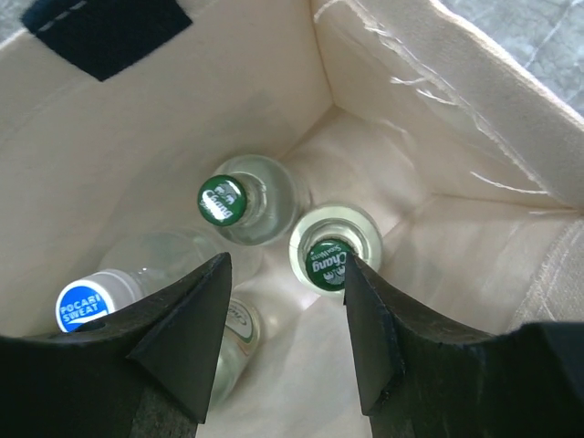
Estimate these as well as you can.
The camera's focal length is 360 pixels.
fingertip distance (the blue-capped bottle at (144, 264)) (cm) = 8.4
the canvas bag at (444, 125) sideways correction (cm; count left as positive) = -5.5
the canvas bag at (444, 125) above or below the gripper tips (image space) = above
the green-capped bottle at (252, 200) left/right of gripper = left
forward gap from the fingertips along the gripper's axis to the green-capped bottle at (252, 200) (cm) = 5.0
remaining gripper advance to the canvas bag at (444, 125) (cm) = 2.1
